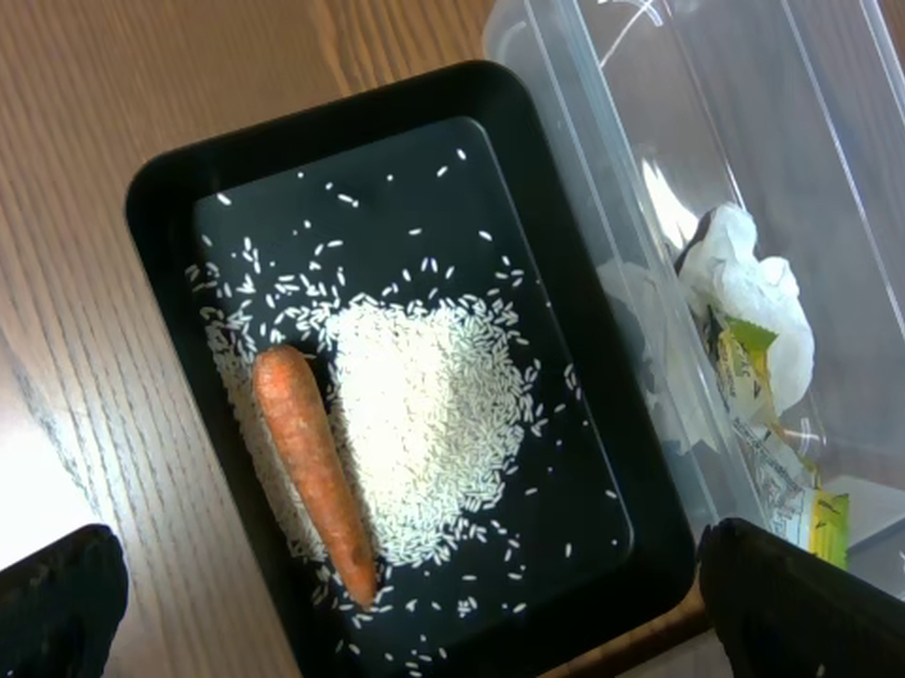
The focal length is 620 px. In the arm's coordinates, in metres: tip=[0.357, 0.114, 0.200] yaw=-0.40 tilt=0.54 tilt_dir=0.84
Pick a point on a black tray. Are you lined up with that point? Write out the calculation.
Black tray: at (396, 130)
Going straight down, the gripper lands at: (326, 434)
Offset right in the image ~ 0.033 m
Offset up in the image ~ 0.148 m
Image right, in the arm's axes = (cos(yaw), sin(yaw)) = (cos(-0.40), sin(-0.40)) = (0.921, -0.389)
Image up, in the arm's axes = (-sin(yaw), cos(yaw)) = (0.389, 0.921)
Move = offset right * image right + offset up * image up = 0.033 * (0.921, -0.389) + 0.148 * (0.389, 0.921) = (0.088, 0.123) m
New position = tip + move = (0.357, 0.114) + (0.088, 0.123) = (0.445, 0.237) m
Length of the move = sqrt(0.088**2 + 0.123**2) = 0.151 m
Lined up (within 0.02 m)? 0.151 >= 0.02, so no
